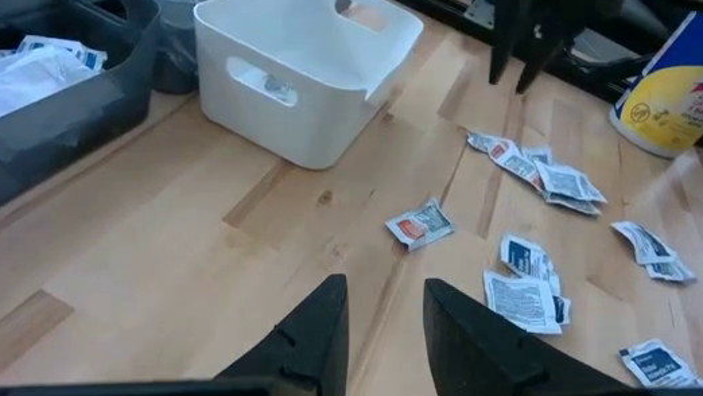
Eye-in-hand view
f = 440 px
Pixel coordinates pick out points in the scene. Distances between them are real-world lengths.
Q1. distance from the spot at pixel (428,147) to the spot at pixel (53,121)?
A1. The estimated distance from the spot at pixel (53,121) to the spot at pixel (428,147) is 31 cm.

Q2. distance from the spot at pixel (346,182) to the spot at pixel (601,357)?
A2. The estimated distance from the spot at pixel (601,357) to the spot at pixel (346,182) is 24 cm.

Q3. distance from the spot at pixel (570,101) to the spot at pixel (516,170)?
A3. The estimated distance from the spot at pixel (516,170) to the spot at pixel (570,101) is 25 cm.

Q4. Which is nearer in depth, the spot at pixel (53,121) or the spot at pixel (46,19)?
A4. In the comparison between the spot at pixel (53,121) and the spot at pixel (46,19), the closer to the camera is the spot at pixel (53,121).

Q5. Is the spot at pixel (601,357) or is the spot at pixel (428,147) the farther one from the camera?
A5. Looking at the spot at pixel (601,357) and the spot at pixel (428,147), the one further back is the spot at pixel (428,147).

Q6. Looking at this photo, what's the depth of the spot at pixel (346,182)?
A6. The spot at pixel (346,182) has a depth from the camera of 37 cm.

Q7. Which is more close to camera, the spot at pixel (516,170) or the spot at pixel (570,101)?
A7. Looking at the spot at pixel (516,170) and the spot at pixel (570,101), what sits nearer the lens is the spot at pixel (516,170).

